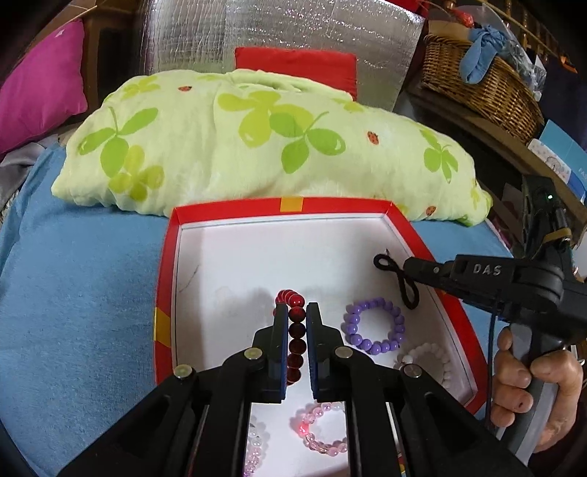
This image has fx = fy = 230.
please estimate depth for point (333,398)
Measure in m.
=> 0.066 m
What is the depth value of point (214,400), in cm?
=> 5.5 cm
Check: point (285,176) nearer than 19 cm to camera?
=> No
